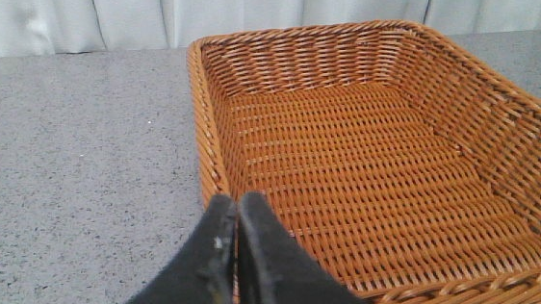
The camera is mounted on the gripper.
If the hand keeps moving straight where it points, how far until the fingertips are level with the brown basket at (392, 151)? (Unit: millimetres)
246
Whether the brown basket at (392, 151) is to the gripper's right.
Yes.
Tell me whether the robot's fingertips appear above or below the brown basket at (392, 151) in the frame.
Below.
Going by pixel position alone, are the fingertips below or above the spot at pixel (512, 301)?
Above.
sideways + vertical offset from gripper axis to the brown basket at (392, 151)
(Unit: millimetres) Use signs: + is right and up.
130, -88
